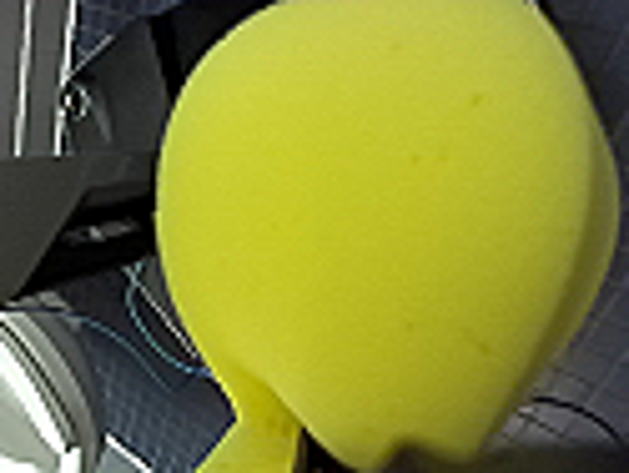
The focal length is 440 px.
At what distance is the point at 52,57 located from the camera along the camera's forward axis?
1.026 metres

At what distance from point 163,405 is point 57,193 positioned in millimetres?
952

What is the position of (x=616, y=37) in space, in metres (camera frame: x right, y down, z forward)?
(0.403, -0.267, 0.633)

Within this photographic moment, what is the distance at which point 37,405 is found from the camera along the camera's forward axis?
0.670 meters

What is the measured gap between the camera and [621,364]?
713 mm

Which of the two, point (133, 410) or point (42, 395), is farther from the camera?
point (133, 410)

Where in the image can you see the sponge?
[389, 228]

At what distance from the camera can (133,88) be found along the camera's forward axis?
60.8cm

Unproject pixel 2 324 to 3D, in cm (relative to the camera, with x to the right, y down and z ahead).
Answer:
(-50.9, 14.4, 66.6)

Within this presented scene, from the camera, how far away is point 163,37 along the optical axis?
603mm

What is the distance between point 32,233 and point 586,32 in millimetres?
724

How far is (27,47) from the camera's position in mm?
1038

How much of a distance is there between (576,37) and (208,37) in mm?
507

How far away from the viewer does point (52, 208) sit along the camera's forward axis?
0.247 m

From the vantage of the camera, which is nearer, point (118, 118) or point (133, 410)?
point (118, 118)

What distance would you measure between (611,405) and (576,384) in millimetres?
53

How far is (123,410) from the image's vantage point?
112.4cm
